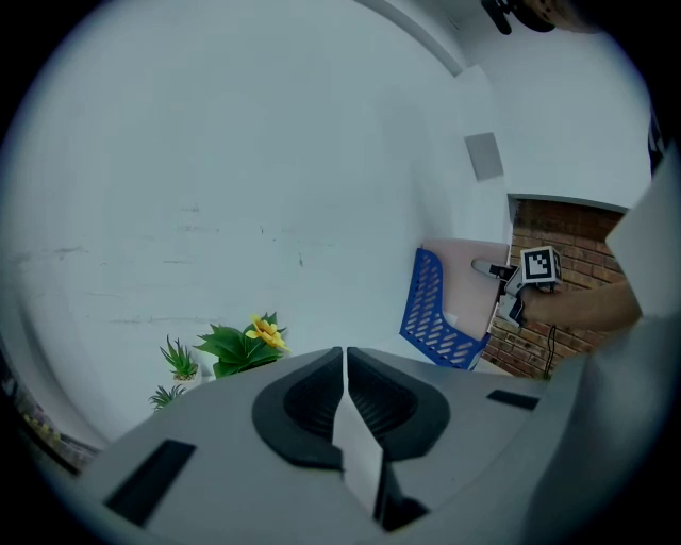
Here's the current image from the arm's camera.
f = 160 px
[request] I need to know: is point (466, 161) nearer the camera than point (268, 128) is? Answer in JSON.
[reply] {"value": false}
[request] Say the depth of point (355, 195). Report lengths in centimetres. Answer in JSON.
[reply] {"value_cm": 34.5}
[request] how much deeper in the frame is point (448, 170) than point (371, 237)
Report lengths in centimetres. Answer in JSON.
[reply] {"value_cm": 10.5}
[request] Report the depth difference of point (447, 301) with respect to point (277, 352). Report lengths in centimetres. Answer in JSON.
[reply] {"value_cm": 18.2}
[request] Kindly provide the distance between point (466, 161) and point (447, 301). Report lengths in centimetres. Answer in JSON.
[reply] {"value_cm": 68.1}
[request] Between point (277, 352) and point (371, 237), how far is it? Report lengths in centimetres. Answer in JSON.
[reply] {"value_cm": 32.0}
[request] Based on this photo, what's the distance between point (268, 128) and point (355, 195)? Report lengths in centimetres. Answer in JSON.
[reply] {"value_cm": 22.9}
